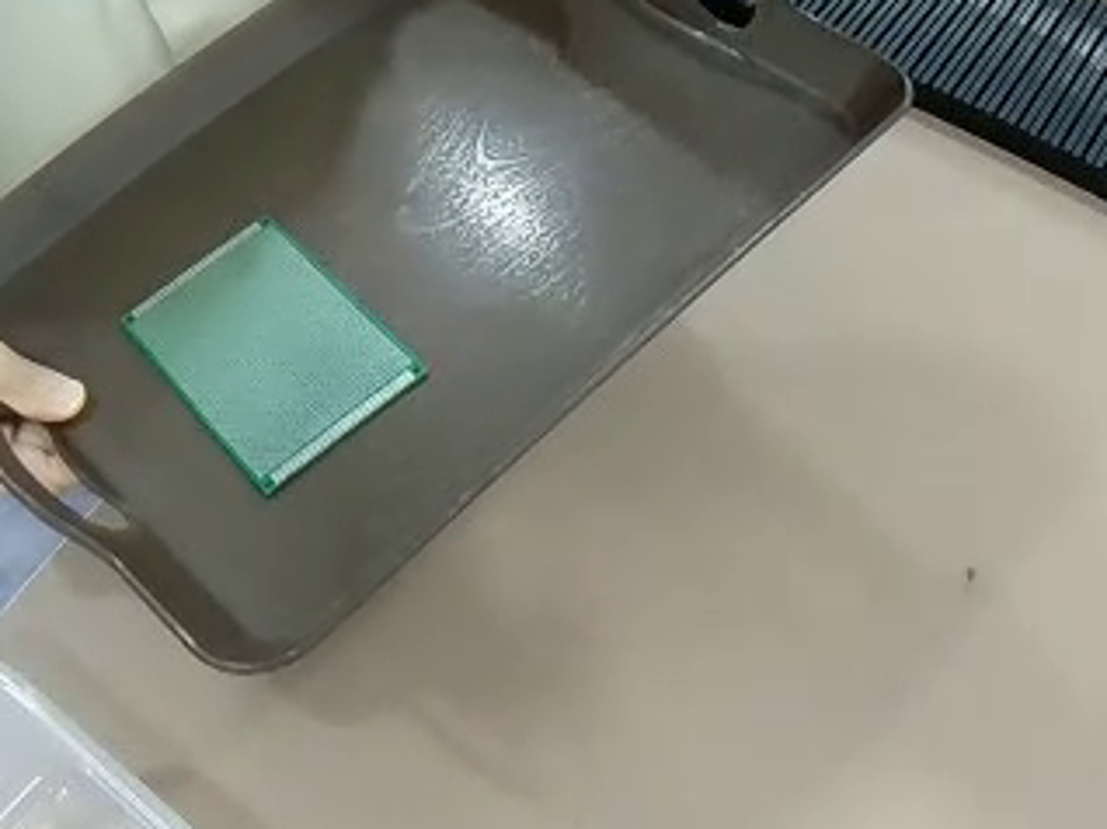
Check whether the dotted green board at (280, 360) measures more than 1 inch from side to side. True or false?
true

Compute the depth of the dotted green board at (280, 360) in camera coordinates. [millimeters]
518 millimeters

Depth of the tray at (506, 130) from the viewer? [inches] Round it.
23 inches

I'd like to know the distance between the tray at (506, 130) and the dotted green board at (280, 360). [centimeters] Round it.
16 centimeters

